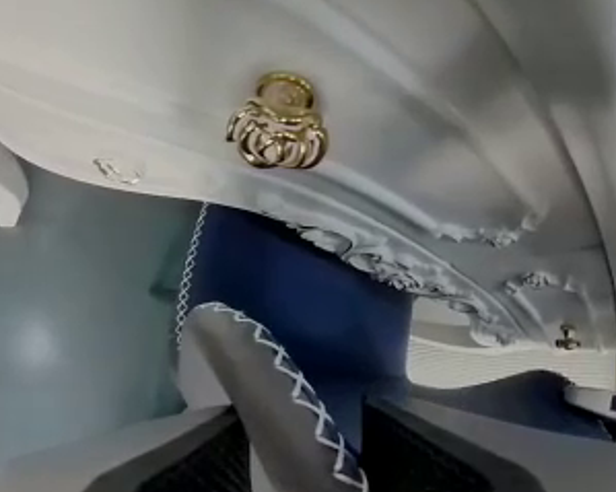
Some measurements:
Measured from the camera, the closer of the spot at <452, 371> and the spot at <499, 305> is the spot at <499, 305>.
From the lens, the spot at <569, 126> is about 79 mm away.
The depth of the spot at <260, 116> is 84 mm.
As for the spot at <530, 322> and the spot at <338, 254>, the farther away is the spot at <530, 322>.
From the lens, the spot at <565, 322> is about 280 mm away.
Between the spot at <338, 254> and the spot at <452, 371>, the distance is 892 mm.
